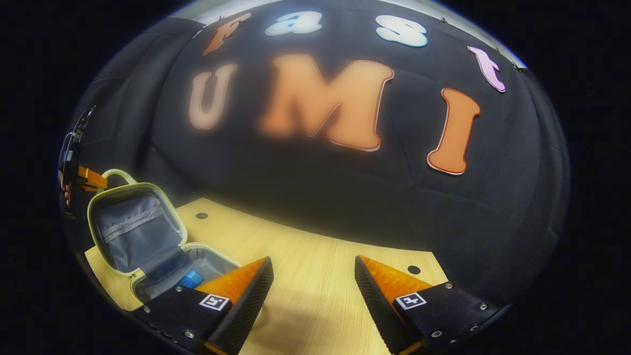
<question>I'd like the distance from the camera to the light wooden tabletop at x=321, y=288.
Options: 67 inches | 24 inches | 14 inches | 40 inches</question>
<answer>14 inches</answer>
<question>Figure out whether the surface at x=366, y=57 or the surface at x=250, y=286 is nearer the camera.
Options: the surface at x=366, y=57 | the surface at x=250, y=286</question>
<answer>the surface at x=250, y=286</answer>
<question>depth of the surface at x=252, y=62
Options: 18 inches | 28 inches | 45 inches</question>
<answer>18 inches</answer>
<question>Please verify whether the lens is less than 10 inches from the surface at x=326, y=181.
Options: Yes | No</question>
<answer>No</answer>
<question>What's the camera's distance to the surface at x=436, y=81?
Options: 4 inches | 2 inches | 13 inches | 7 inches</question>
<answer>13 inches</answer>
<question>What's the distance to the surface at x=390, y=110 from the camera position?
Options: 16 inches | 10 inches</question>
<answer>16 inches</answer>
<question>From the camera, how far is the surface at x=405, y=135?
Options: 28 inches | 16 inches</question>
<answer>16 inches</answer>
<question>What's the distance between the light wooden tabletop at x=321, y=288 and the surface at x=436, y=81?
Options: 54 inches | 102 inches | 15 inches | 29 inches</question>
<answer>29 inches</answer>
